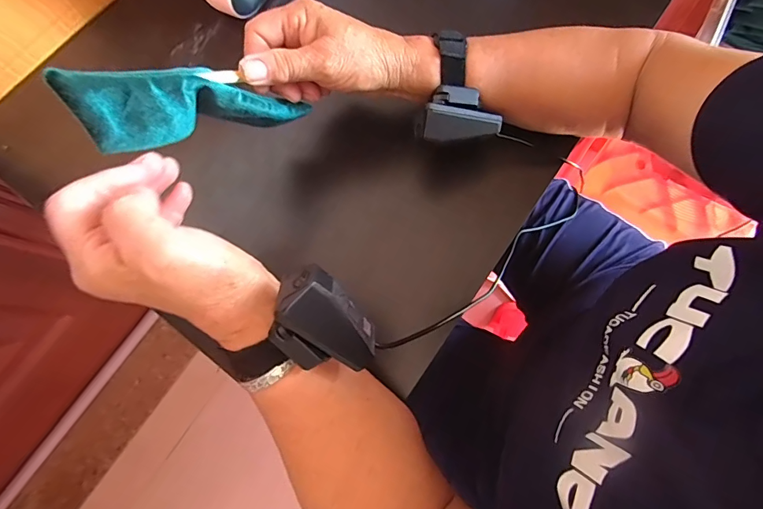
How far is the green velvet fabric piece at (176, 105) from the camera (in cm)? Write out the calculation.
Opposite edges: (67, 108), (309, 105)
Real size ~ 16.2 cm
Size in the image = sqrt((309 - 67)**2 + (108 - 105)**2) = 242 px
Focal length ~ 420 px
Depth = focal length * real size / size in the image = 420 * 16.2 / 242 = 28.1 cm
